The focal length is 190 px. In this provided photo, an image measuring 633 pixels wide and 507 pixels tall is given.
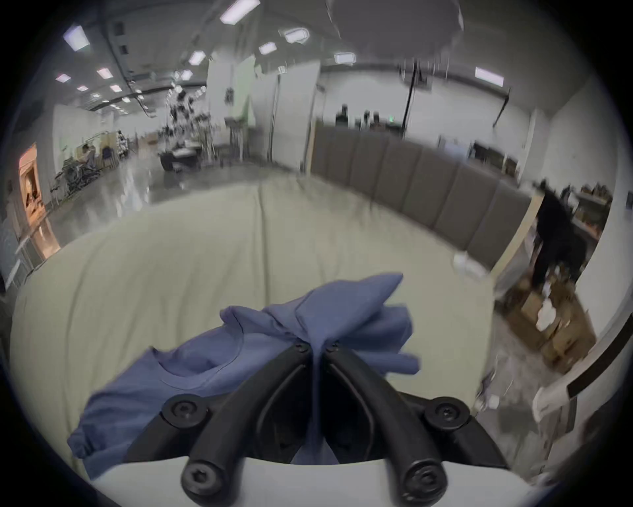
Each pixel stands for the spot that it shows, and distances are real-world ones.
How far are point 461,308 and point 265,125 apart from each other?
374.9 cm

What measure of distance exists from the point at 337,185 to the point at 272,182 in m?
0.323

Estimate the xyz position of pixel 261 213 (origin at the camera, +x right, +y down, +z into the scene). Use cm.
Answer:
(-18.0, -13.4, 58.4)

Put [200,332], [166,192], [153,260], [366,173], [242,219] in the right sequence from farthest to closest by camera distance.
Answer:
[166,192]
[366,173]
[242,219]
[153,260]
[200,332]

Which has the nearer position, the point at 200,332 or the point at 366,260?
the point at 200,332

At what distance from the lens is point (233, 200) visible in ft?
2.089

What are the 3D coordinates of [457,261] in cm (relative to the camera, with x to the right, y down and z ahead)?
(47.3, 2.4, 51.4)

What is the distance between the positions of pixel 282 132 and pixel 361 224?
2.837m

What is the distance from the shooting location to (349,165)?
34.44 inches

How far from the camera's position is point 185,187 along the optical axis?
1.813 metres

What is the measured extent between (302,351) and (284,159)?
3.232 meters

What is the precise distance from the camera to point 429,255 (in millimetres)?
547

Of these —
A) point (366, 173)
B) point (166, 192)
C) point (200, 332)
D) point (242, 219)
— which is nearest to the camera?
point (200, 332)

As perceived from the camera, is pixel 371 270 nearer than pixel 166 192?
Yes

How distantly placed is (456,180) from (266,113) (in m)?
3.419

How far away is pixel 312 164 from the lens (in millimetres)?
1062

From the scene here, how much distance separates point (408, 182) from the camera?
2.266 ft

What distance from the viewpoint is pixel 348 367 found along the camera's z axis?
0.254ft

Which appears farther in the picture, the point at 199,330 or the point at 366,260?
the point at 366,260

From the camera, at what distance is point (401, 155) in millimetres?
666

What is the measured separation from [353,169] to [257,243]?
25.93 inches

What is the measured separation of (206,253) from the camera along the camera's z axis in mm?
399

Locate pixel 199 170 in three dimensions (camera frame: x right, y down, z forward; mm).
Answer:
(-1806, -1296, 2336)
